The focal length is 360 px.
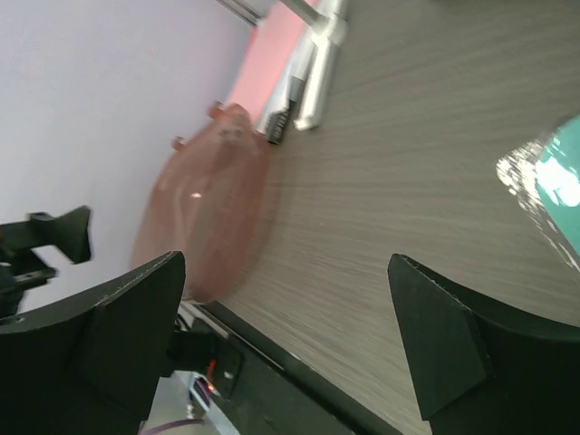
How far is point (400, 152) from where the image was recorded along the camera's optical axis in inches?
16.42

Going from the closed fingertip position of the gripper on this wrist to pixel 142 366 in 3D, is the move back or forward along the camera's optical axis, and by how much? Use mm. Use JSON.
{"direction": "back", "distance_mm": 41}

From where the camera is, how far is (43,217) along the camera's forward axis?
42.8 cm

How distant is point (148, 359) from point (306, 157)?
0.481 m

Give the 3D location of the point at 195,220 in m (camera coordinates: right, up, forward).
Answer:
(-0.148, -0.005, 0.547)

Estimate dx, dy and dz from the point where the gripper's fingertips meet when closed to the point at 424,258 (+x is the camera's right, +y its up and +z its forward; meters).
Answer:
(0.135, -0.023, 0.201)

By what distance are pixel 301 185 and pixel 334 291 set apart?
190mm

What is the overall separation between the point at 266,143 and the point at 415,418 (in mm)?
435

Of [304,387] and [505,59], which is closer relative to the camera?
[505,59]

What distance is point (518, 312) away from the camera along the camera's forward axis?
85 millimetres

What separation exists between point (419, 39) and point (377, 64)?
6.5 centimetres

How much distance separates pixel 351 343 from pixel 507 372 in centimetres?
33.9

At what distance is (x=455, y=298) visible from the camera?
0.094 metres

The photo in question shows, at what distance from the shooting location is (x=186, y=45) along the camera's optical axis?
85.2 centimetres

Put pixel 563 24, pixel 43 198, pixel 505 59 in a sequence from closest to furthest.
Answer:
pixel 563 24 < pixel 505 59 < pixel 43 198

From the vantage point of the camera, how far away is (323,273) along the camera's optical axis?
45.7 cm

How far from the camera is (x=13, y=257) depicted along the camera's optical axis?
396 millimetres

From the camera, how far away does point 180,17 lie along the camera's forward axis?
2.751 ft

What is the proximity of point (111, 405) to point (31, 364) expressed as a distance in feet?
0.118

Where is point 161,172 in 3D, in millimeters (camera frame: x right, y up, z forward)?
(-305, 105, 833)

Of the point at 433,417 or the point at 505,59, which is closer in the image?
the point at 433,417

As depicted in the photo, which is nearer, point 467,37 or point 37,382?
point 37,382

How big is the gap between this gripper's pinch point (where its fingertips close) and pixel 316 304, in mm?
315

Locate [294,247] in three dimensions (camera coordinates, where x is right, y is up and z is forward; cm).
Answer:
(0.4, -4.5, 52.1)

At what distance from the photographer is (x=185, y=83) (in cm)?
85.9

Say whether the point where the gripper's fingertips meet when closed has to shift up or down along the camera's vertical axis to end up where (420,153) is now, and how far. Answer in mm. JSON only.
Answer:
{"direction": "up", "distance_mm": 89}

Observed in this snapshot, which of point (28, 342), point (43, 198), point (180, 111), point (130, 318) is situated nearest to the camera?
point (28, 342)
